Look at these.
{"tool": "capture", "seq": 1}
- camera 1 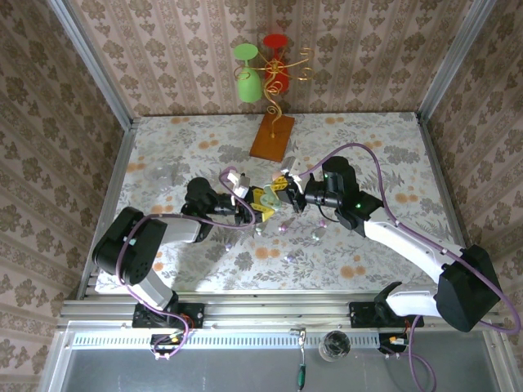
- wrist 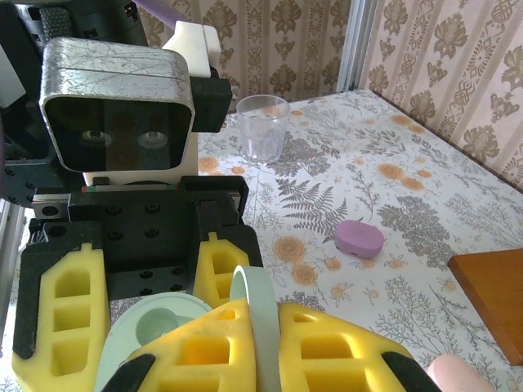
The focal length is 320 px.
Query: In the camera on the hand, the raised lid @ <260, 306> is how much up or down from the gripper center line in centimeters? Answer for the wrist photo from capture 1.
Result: Go 1.3 centimetres up.
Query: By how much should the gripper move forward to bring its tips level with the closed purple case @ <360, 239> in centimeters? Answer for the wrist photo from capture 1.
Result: 26.0 centimetres.
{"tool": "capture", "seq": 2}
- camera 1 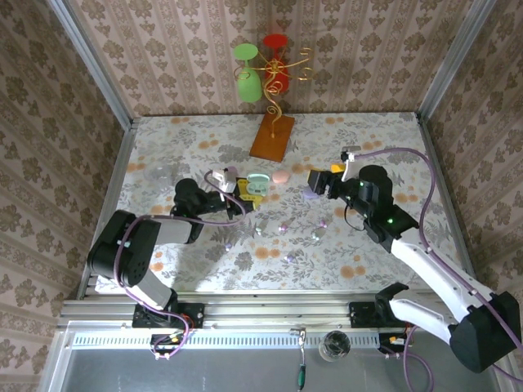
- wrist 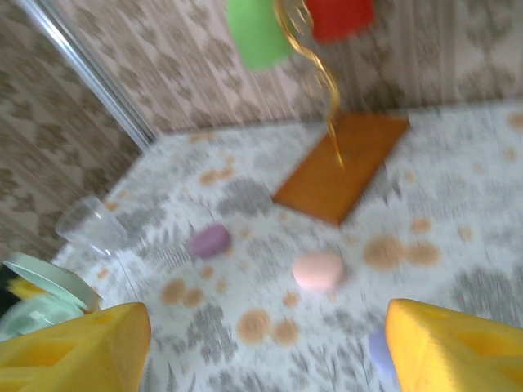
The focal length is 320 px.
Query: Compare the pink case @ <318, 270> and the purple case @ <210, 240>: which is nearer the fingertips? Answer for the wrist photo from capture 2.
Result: I'd say the pink case.
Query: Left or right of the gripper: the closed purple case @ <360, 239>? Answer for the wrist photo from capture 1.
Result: Hmm, right.
